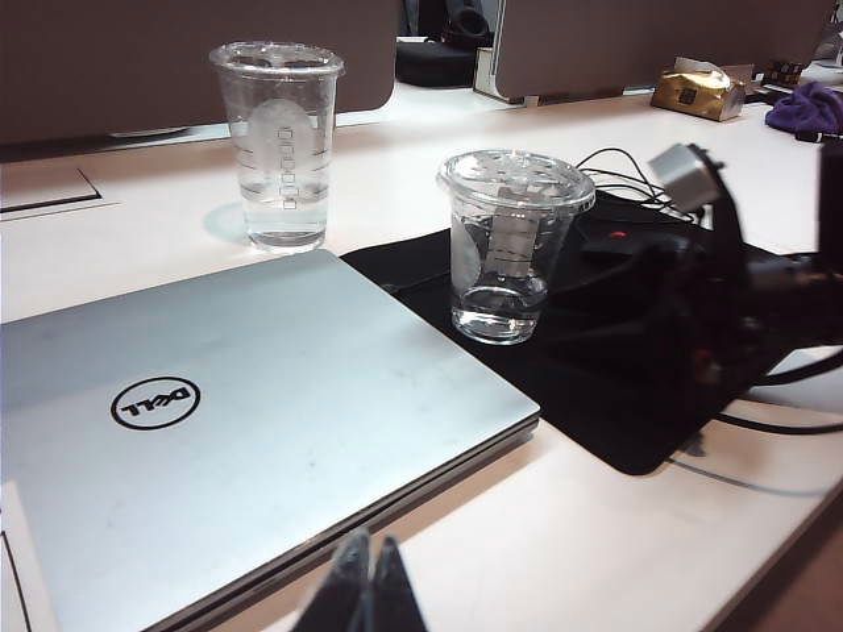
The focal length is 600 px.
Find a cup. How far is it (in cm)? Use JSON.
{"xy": [516, 200], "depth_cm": 33.2}
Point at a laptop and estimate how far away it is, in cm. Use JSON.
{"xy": [206, 427], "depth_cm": 28.6}
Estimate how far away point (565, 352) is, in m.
0.39
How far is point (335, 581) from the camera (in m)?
0.08
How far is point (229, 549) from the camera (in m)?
0.23
